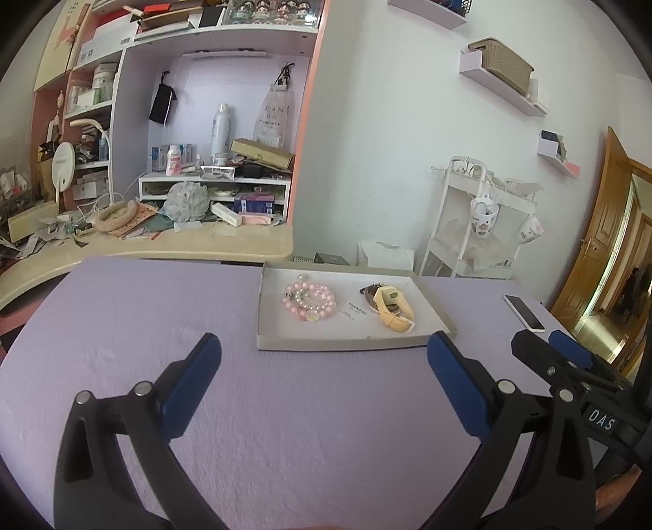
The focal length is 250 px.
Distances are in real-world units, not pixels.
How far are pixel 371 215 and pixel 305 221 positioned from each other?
27.0cm

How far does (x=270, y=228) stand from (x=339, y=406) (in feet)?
1.701

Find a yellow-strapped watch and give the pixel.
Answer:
[393, 312]

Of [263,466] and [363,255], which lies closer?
[263,466]

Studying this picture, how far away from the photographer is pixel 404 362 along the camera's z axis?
31.1 cm

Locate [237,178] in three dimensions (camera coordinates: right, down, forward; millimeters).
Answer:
(-244, -246, 641)

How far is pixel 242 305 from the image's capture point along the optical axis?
1.184ft

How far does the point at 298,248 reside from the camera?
1.016 metres

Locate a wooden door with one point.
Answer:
(603, 253)

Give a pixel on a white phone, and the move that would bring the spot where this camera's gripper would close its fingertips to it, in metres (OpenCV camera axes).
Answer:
(524, 313), offset (0.480, 0.078, 0.325)

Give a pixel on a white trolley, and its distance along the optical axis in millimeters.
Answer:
(466, 182), 761 millimeters

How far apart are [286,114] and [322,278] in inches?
23.63

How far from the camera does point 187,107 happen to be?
662 mm

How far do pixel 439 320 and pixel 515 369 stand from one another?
0.172m

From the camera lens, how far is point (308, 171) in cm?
87.2

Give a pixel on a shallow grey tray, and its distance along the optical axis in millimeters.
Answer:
(314, 343), 296 millimeters

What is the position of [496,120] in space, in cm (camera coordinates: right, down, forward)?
(78.5, -66.8, 80.3)

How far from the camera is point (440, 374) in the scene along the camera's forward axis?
0.299ft

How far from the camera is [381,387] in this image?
0.890 feet

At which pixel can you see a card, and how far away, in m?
(353, 309), 0.401 m

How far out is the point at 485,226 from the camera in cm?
66.5

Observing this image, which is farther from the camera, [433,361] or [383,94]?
[383,94]

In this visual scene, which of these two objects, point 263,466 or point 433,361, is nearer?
point 433,361
